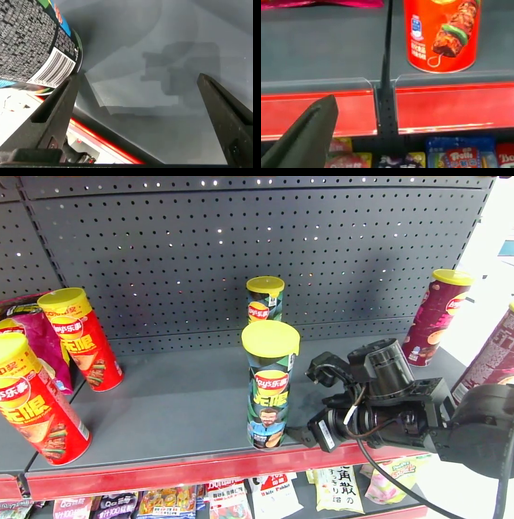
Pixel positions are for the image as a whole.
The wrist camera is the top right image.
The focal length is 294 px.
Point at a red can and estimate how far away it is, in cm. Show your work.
Pixel: (440, 7)
Edges: (405, 12), (480, 12)
Apparent span = 480 − 405 = 75 px
Physical span ≈ 6.0 cm
Depth = focal length × physical span ÷ apparent span = 294 × 6.0 ÷ 75 = 23.5 cm
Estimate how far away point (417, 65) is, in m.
0.261
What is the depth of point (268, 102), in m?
0.249
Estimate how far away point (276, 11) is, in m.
0.375
